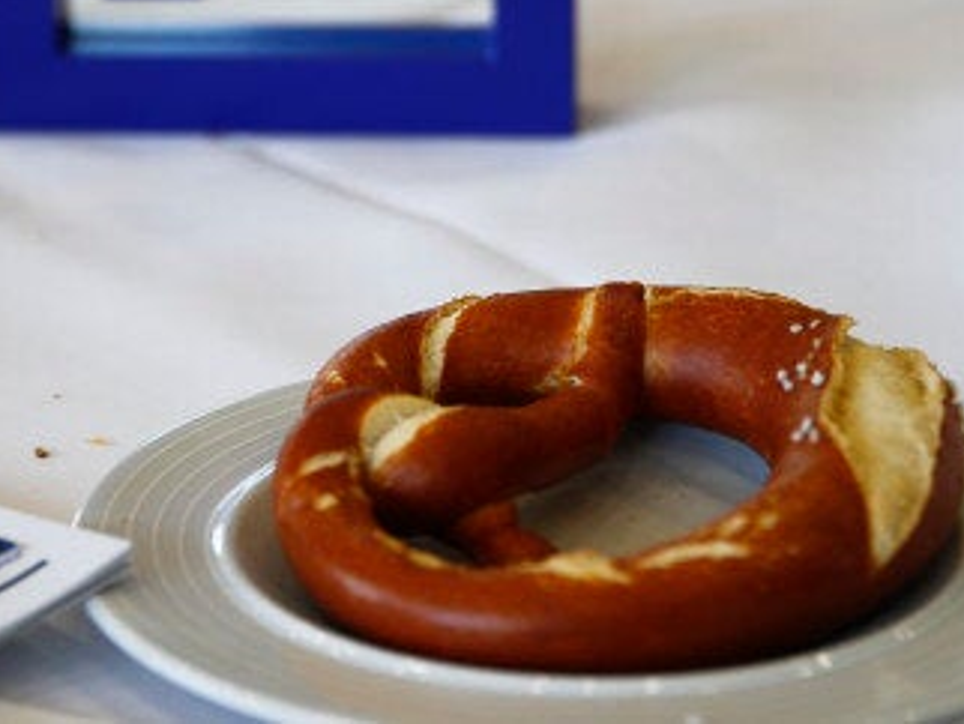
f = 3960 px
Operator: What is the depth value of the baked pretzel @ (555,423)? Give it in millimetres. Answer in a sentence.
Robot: I'd say 774 mm.
